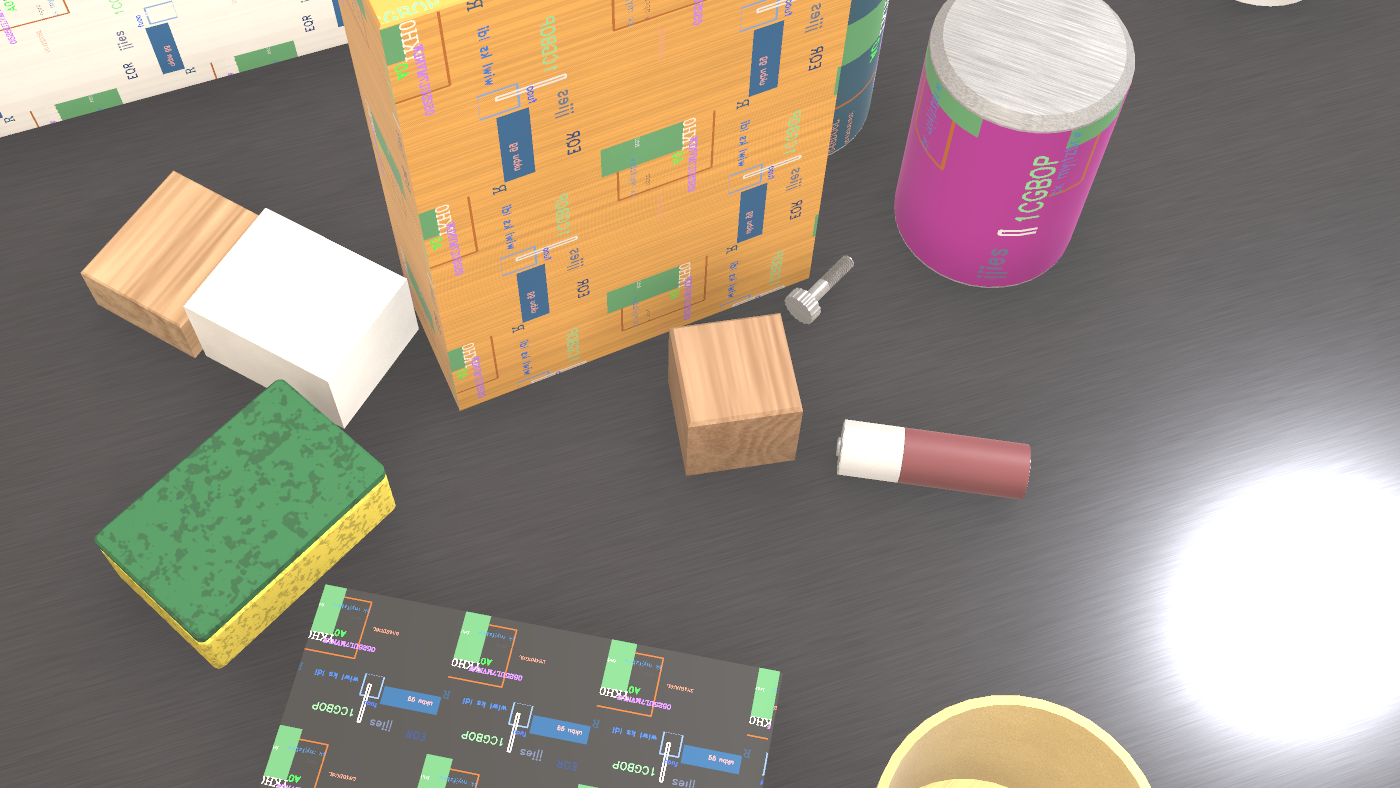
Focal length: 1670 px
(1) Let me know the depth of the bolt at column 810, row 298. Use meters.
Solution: 0.659 m
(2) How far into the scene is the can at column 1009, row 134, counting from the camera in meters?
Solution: 0.590 m
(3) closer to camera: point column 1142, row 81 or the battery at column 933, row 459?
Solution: The battery at column 933, row 459
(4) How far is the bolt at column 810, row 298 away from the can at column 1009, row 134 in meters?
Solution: 0.110 m
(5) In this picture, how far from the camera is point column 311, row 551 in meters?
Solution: 0.591 m
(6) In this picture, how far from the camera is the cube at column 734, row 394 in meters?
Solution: 0.605 m
